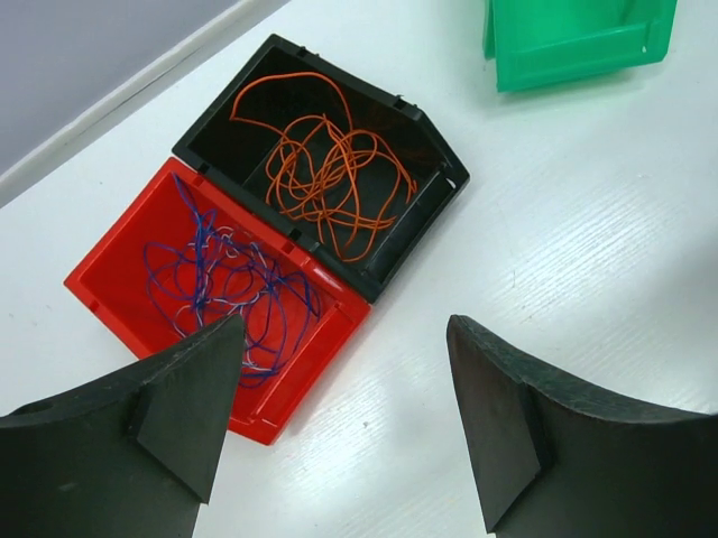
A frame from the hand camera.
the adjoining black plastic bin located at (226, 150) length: 178 millimetres
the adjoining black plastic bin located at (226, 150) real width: 117 millimetres
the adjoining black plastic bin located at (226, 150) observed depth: 345 millimetres
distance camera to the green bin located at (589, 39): 310 millimetres
